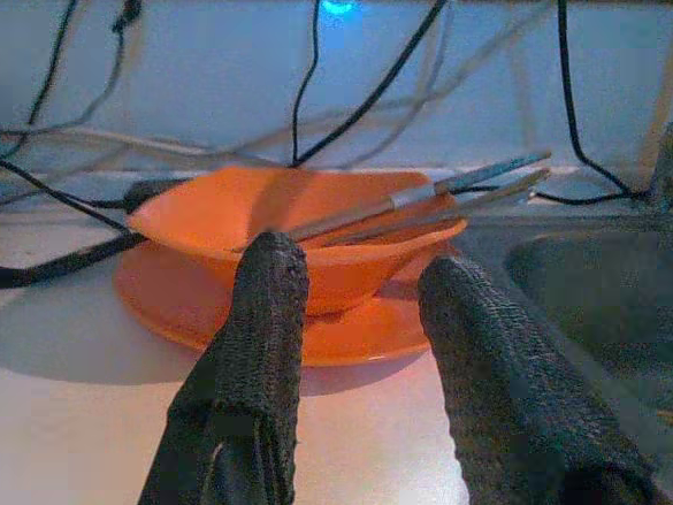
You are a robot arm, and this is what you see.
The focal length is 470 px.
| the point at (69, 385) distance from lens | 0.222 m |
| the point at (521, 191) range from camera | 0.252 m |
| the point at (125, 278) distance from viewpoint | 0.292 m |
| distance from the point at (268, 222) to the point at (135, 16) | 0.191 m |
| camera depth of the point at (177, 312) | 0.258 m |
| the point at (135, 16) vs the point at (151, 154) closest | the point at (135, 16) |
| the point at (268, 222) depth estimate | 0.354 m |
